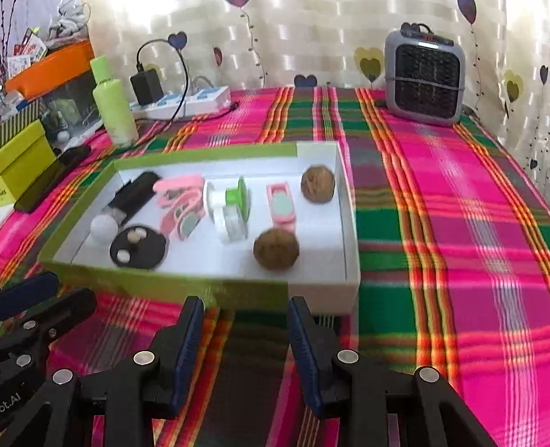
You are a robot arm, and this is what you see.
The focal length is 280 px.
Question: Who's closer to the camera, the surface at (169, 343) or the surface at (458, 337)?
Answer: the surface at (169, 343)

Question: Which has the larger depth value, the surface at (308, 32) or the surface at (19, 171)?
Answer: the surface at (308, 32)

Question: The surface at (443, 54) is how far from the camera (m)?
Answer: 0.264 m

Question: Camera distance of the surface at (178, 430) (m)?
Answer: 0.112 m

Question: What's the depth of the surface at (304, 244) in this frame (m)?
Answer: 0.202 m

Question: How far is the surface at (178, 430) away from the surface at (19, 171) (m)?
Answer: 0.502 m

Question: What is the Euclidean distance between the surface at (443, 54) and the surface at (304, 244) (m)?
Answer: 0.319 m

